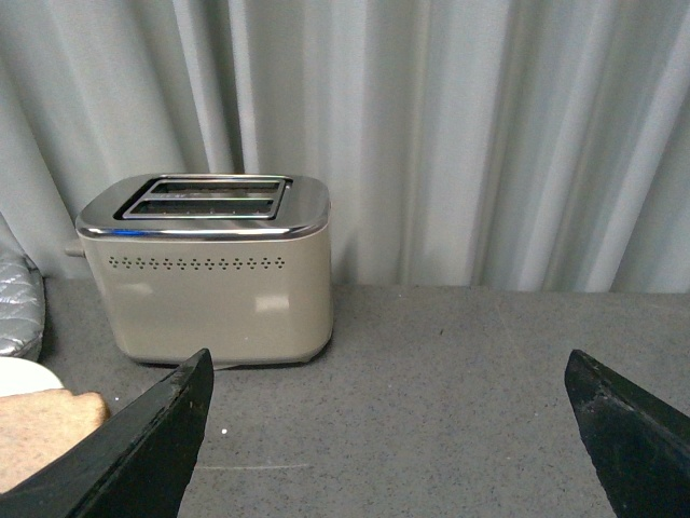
The lateral move that lines the hand up with the toaster is 133 mm to the left.
The approach-axis offset between the TCP and the toaster is 276 mm.
